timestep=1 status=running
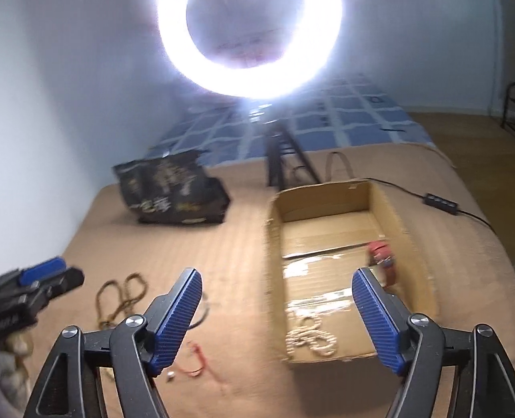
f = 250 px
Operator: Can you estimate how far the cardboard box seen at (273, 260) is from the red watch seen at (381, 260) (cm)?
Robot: 13.5 centimetres
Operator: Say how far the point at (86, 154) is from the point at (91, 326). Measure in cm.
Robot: 54.1 centimetres
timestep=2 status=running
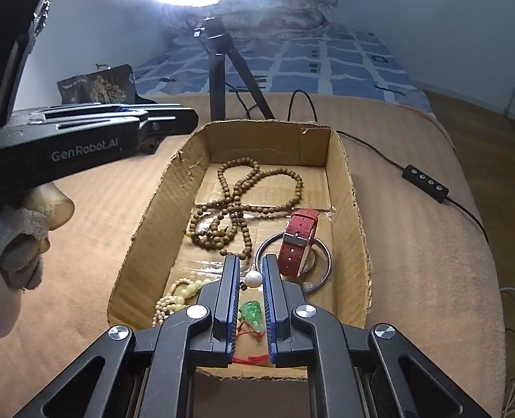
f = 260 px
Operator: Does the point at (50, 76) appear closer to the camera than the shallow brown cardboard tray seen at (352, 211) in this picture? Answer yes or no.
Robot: No
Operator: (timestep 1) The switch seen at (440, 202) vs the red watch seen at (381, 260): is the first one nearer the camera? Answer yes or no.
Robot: No
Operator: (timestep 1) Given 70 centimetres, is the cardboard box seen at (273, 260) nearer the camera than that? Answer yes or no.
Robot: Yes
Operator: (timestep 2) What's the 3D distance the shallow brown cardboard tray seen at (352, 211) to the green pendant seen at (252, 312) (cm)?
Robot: 11.8 centimetres
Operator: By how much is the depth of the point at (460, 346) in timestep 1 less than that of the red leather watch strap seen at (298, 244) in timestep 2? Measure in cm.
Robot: 13.5 centimetres
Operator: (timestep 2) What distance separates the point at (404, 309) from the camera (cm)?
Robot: 19.4 centimetres
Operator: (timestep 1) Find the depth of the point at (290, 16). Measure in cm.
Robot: 109.0 centimetres
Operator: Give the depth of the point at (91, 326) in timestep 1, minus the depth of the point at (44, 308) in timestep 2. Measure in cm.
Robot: 12.8 centimetres
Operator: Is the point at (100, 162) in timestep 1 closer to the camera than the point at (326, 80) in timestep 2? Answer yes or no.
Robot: No
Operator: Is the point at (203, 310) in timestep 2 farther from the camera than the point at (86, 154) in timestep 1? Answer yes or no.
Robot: No
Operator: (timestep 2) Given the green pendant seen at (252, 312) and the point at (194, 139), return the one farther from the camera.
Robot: The point at (194, 139)
